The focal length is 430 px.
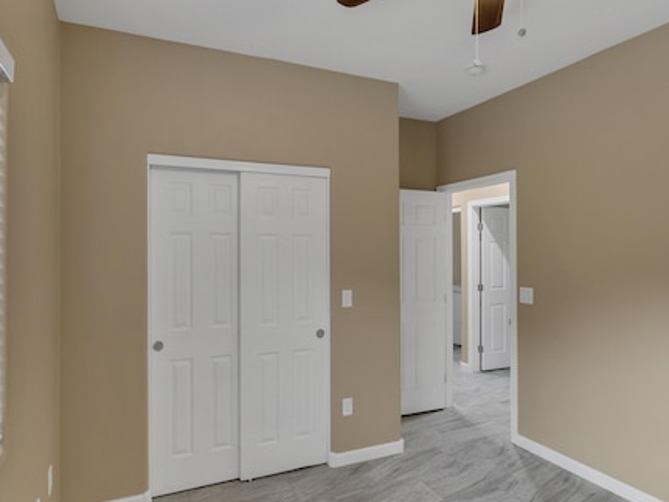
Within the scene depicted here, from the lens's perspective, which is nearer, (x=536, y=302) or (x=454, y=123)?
(x=536, y=302)

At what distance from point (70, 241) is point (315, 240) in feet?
4.88

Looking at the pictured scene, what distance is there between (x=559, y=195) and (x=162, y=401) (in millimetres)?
2972

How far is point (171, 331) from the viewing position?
2.55m

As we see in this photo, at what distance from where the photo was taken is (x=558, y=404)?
3.10 metres

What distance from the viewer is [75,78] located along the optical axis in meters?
2.31

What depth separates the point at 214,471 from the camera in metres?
2.66

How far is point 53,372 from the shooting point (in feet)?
6.79

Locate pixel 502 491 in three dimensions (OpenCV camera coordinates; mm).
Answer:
(1030, 1490, 2730)

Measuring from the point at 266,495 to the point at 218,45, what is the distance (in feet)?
9.03

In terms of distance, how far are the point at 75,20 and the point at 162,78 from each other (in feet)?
1.68

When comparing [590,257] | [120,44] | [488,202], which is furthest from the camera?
[488,202]

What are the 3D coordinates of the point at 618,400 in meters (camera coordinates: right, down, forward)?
(1.74, 0.92, 2.76)

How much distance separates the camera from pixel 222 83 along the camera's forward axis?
2666mm

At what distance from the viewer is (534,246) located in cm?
330

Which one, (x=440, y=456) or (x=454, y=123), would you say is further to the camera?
(x=454, y=123)

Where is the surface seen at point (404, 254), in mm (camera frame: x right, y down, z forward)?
(611, 27, 3879)

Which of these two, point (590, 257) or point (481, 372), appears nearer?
point (590, 257)

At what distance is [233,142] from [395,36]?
116 cm

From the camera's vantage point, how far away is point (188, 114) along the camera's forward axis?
2.58m

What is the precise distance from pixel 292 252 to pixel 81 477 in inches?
69.5

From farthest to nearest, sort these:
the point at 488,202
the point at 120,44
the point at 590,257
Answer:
1. the point at 488,202
2. the point at 590,257
3. the point at 120,44

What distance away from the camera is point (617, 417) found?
276 cm
